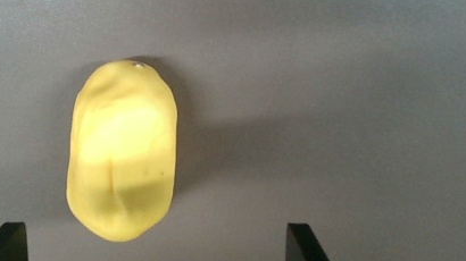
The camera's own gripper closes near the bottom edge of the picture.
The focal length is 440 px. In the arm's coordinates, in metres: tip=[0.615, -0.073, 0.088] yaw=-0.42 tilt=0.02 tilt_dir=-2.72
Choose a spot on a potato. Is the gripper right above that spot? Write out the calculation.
Potato: at (123, 150)
Where the gripper would land: (164, 206)
Offset right in the image ≈ -0.017 m
Offset up in the image ≈ 0.031 m
Image right, in the arm's axes = (cos(yaw), sin(yaw)) = (cos(-0.42), sin(-0.42)) = (0.913, -0.408)
Image up, in the arm's axes = (-sin(yaw), cos(yaw)) = (0.408, 0.913)
Move = offset right · image right + offset up · image up = -0.017 · (0.913, -0.408) + 0.031 · (0.408, 0.913) = (-0.003, 0.035) m
Goal = tip + move = (0.615, -0.073) + (-0.003, 0.035) = (0.612, -0.038) m
Distance to move = √((-0.003)² + 0.035²) = 0.035 m
Lined up (within 0.02 m)? 0.035 ≥ 0.02, so no
